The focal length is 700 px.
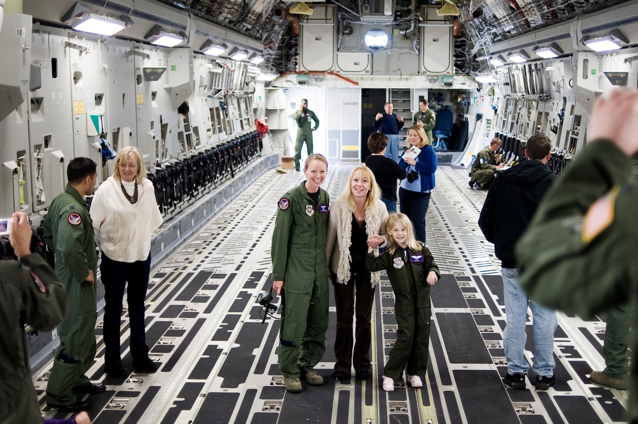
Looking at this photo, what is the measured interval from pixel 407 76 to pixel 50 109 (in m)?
13.8

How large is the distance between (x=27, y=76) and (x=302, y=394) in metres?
3.55

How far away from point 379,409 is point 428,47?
1575cm

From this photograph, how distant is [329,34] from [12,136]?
14316 millimetres

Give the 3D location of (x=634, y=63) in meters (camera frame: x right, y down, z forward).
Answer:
(4.17, -1.97, 9.06)

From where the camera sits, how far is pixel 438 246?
10.3 meters

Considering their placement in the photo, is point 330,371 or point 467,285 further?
point 467,285

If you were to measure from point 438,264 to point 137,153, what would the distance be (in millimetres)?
5051

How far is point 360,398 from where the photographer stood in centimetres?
529

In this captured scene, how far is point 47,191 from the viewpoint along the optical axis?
7.09m

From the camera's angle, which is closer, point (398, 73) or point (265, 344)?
point (265, 344)

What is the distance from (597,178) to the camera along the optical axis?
4.28 ft

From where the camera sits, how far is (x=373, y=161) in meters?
8.07

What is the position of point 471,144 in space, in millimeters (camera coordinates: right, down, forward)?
(4536, -2012, 20699)

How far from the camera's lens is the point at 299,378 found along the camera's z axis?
216 inches

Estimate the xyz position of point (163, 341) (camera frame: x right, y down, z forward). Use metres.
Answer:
(-1.41, 1.18, 6.43)

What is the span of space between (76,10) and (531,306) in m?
5.06

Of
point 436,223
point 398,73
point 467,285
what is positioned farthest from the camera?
point 398,73

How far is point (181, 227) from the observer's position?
34.0 feet

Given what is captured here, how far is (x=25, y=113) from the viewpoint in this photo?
6.49 metres

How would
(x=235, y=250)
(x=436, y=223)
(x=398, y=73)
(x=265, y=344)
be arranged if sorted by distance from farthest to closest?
(x=398, y=73), (x=436, y=223), (x=235, y=250), (x=265, y=344)

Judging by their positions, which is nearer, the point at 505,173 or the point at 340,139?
the point at 505,173

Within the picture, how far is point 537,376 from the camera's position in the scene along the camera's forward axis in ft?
17.9
